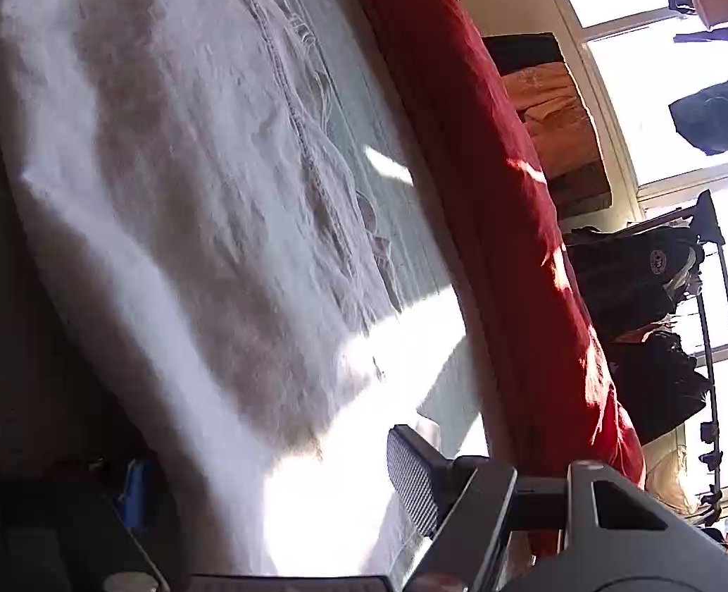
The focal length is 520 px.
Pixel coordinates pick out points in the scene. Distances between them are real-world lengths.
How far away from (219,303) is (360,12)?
0.58 m

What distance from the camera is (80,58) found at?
0.470ft

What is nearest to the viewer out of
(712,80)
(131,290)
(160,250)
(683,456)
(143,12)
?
(131,290)

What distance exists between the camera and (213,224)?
187 millimetres

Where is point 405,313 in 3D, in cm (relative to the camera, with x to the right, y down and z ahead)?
(3.2, 1.3, 39.7)

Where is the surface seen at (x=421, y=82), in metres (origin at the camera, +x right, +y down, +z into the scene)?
(0.082, -0.282, 0.658)

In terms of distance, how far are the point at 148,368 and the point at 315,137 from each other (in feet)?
0.82

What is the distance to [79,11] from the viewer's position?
0.486 ft

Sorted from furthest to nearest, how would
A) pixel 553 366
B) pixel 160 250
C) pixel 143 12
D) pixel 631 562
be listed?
pixel 553 366
pixel 143 12
pixel 160 250
pixel 631 562

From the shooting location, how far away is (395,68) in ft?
2.13

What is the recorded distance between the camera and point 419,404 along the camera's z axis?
38.0cm

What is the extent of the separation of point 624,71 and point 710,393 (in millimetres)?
1469

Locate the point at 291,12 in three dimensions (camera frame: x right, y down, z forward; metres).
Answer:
(-0.051, -0.227, 0.376)

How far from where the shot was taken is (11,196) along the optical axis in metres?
0.12

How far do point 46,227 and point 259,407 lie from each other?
9.6 centimetres

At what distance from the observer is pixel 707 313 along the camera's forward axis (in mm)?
1997

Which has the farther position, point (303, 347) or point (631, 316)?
point (631, 316)

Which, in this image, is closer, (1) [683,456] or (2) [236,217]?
(2) [236,217]

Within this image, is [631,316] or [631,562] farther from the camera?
[631,316]

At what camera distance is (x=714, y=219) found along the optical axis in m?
1.44

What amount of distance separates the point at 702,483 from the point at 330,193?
2.56 meters

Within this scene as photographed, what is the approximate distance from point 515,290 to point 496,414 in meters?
0.16

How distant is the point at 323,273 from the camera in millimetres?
278
